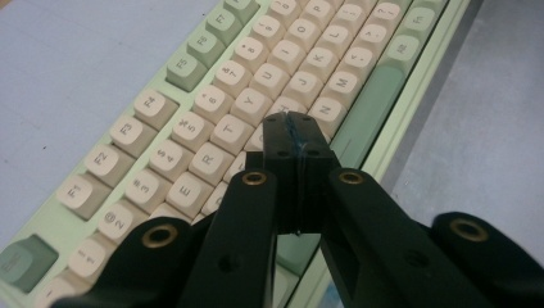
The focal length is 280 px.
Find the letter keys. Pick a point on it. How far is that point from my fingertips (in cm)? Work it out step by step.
Where the fingertips would meet: at (284, 142), depth ≈ 10.8 cm
Letter keys: at (212, 153), depth ≈ 14.0 cm
Ahead = object depth - fingertip depth = 14.0 - 10.8 = 3.2 cm
Right of the fingertips ≈ -3.5 cm
Down from the fingertips ≈ 0.4 cm
Total distance = sqrt(ahead^2 + right^2 + down^2) = sqrt(3.2^2 + (-3.5)^2 + 0.4^2) = 4.8 cm
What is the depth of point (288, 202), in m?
0.087
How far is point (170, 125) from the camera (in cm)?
15.1
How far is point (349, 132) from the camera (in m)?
0.137
